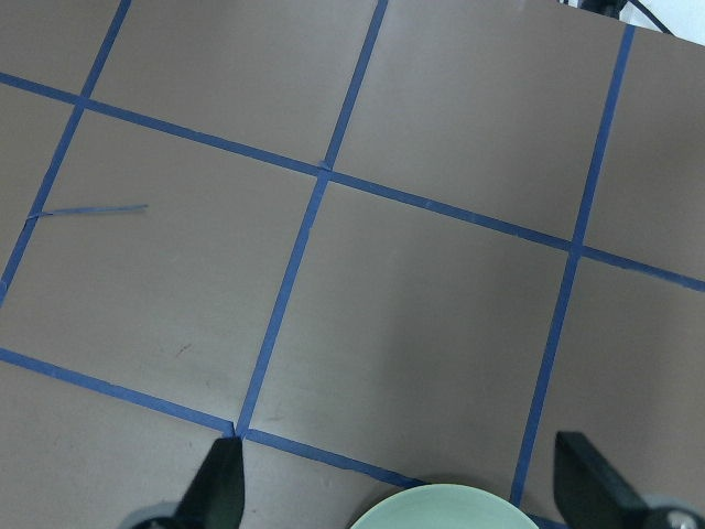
1. Is the pale green plate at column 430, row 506 still farther away than 10 cm along the line the tool tip is pointing? Reply YES or NO.
YES
2. Is the pale green plate leftwards compared to the claw? Reply YES or NO.
NO
3. I'm the arm. In my wrist camera, how far is the pale green plate above or below where I'm pointing, in cm? Reply in plain English.
About 16.7 cm down.
